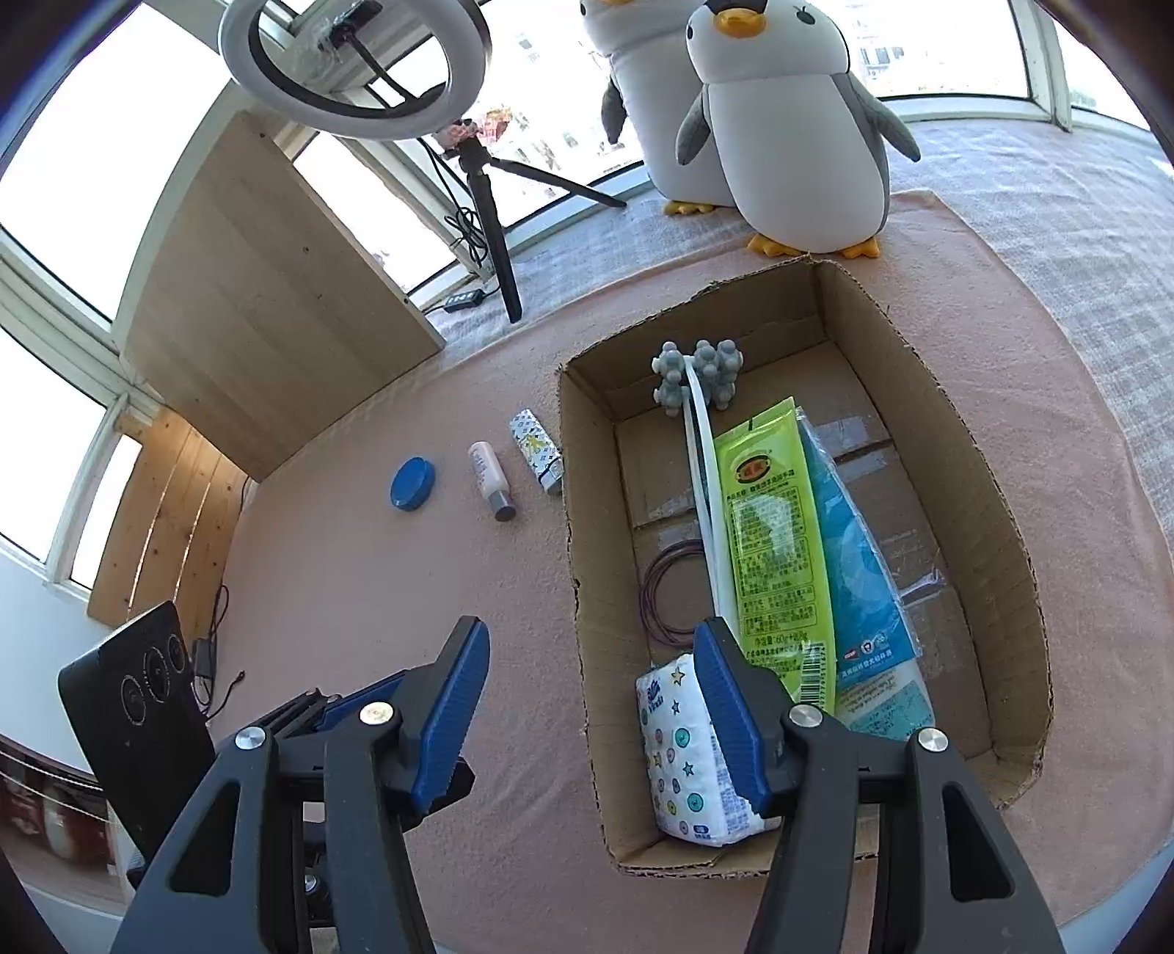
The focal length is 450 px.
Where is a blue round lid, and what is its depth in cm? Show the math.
Pixel: (411, 484)
Opposite edges: (401, 511), (423, 457)
Size in the image = sqrt((423 - 401)^2 + (511 - 457)^2) = 58 px
True size: about 5.2 cm
Distance from the camera = focal length * true size / size in the image = 450 * 5.2 / 58 = 40.3 cm
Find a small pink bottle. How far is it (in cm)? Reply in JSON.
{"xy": [491, 481], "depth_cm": 31.7}
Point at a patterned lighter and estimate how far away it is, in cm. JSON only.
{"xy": [536, 450], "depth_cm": 31.6}
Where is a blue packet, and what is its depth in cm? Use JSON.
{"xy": [857, 579], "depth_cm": 14.3}
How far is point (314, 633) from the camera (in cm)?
40.2
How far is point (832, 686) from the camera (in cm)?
13.2
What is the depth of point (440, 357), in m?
0.487
